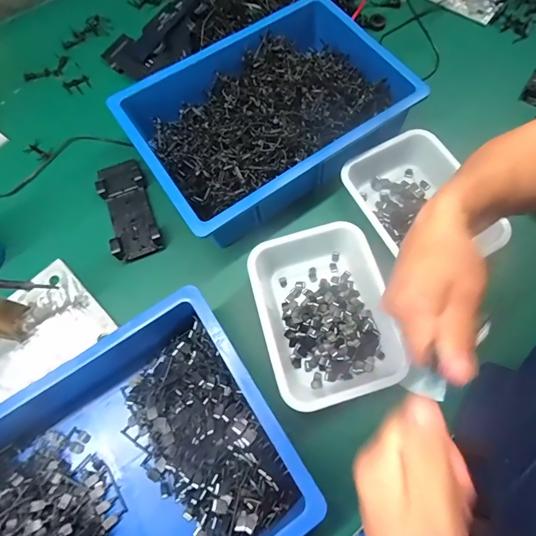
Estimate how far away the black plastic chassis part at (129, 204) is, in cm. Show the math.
Opposite edges: (113, 165), (140, 259)
Physical size ≈ 17.1 cm
Size in the image = √((140 - 113)² + (259 - 165)²) = 98 px
Focal length ≈ 360 px
Distance from the camera = focal length · physical size / size in the image = 360 · 17.1 / 98 = 62.8 cm
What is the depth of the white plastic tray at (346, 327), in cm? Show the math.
Opposite edges: (301, 231), (351, 400)
Physical size ≈ 26.9 cm
Size in the image = √((351 - 301)² + (400 - 231)²) = 176 px
Distance from the camera = focal length · physical size / size in the image = 360 · 26.9 / 176 = 55.0 cm
